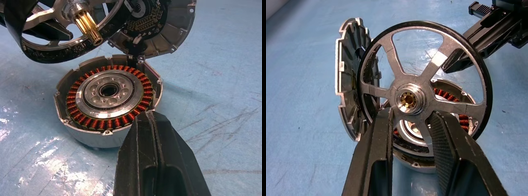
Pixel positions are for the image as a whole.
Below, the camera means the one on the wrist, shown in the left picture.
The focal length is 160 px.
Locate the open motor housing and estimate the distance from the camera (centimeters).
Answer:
[108,104], 13.8 centimeters

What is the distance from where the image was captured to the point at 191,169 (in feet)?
0.197

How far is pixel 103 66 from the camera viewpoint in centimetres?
17.5

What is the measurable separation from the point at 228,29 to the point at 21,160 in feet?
1.097

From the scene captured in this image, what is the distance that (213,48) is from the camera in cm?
23.0

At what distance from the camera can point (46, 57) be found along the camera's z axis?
11.8cm

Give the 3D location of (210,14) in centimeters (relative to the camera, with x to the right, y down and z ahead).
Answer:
(15.5, -16.0, 30.1)

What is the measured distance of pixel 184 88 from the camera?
18.3cm

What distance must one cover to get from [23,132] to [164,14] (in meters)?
0.167

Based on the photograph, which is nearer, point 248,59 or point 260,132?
point 260,132

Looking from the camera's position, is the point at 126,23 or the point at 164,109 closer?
the point at 126,23

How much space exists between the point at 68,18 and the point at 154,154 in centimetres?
10.5

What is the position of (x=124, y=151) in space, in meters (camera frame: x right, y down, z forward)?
(-0.002, 0.023, 0.068)

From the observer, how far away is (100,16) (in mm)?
147

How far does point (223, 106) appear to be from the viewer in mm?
163

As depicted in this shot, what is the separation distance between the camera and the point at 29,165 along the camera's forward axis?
5.30 inches

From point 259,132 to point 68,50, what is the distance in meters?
0.179

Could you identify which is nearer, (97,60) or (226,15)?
(97,60)
